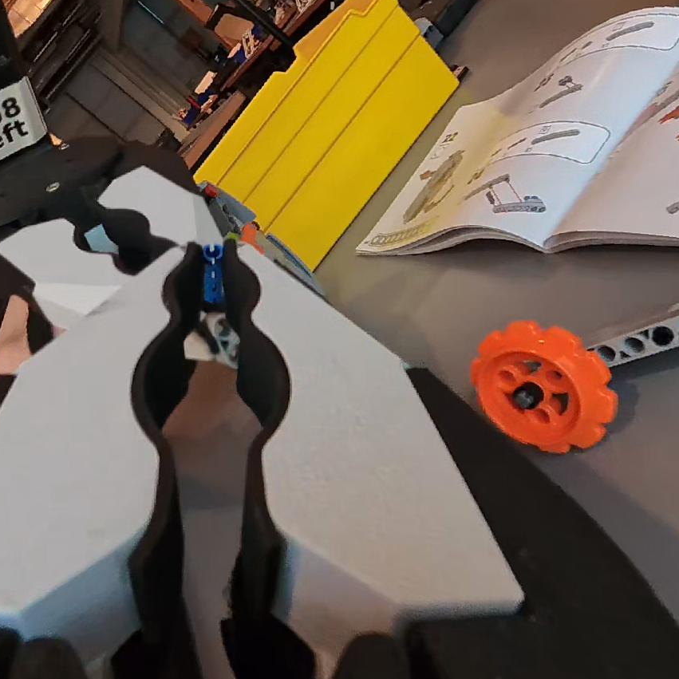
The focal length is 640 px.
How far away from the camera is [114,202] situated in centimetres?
21.1

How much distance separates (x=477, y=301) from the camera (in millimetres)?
296

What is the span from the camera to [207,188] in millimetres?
362

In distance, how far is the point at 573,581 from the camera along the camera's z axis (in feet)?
0.243

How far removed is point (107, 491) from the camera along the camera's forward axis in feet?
0.241
